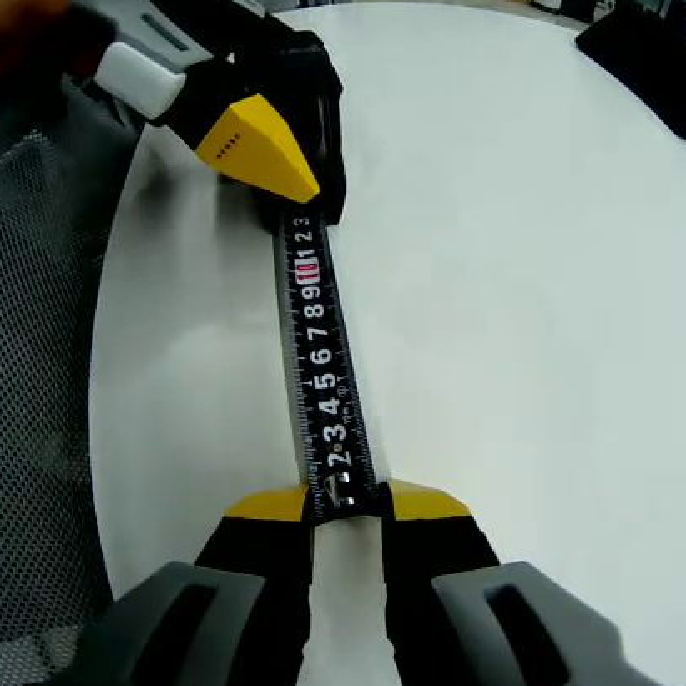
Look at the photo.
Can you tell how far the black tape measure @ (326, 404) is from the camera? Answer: About 5.0 inches
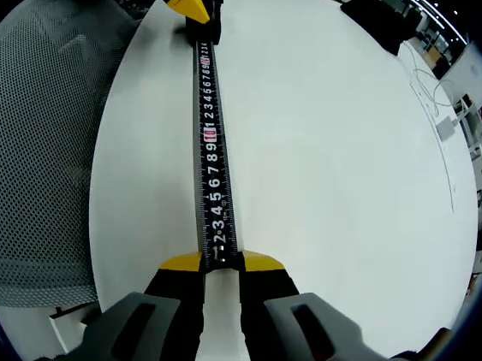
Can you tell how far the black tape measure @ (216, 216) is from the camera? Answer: About 4.9 inches
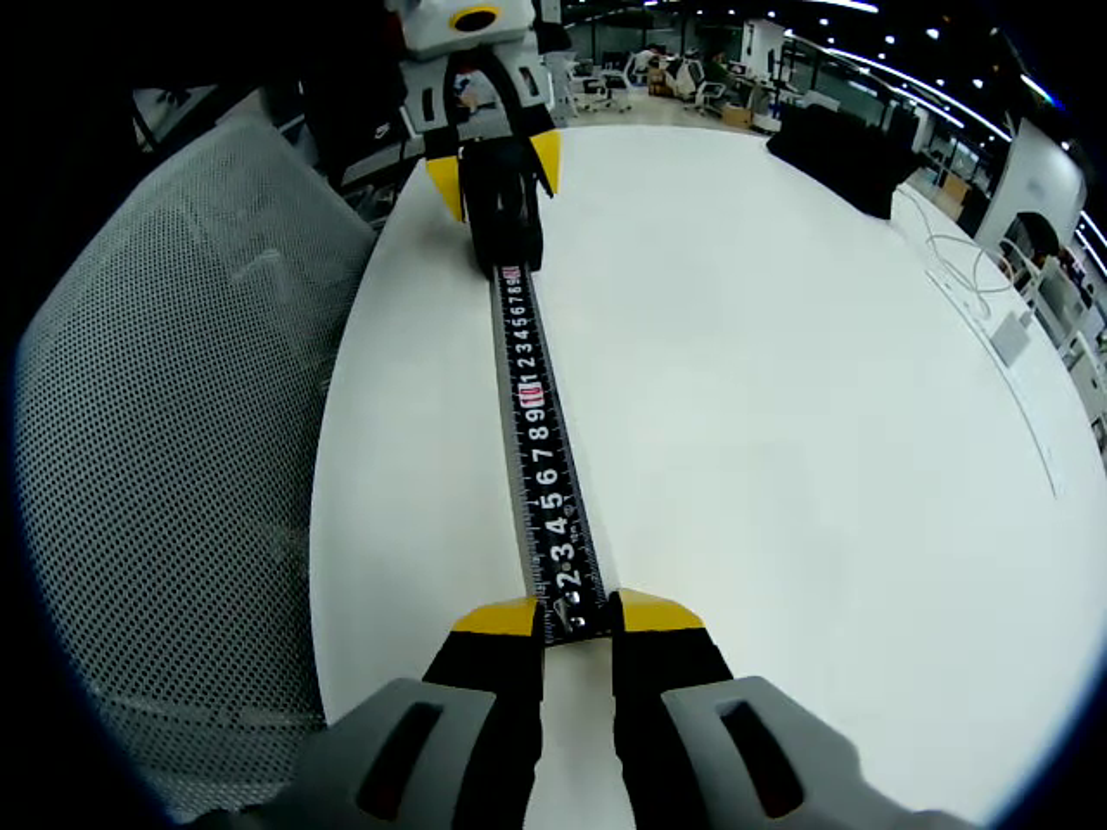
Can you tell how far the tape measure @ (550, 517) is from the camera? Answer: About 5.2 inches
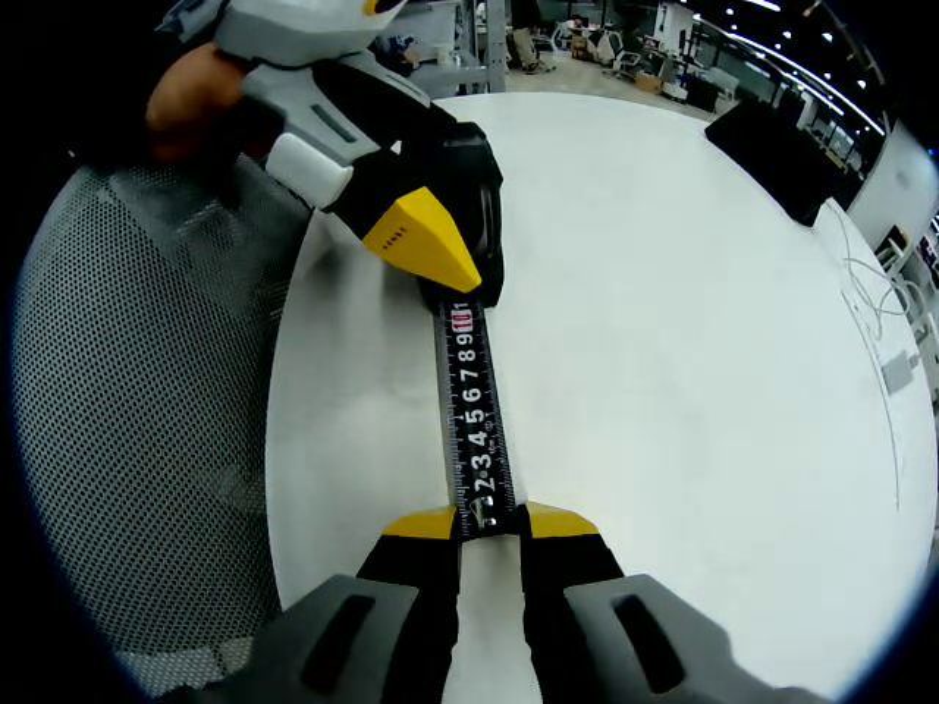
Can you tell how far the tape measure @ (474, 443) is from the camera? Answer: About 5.0 inches
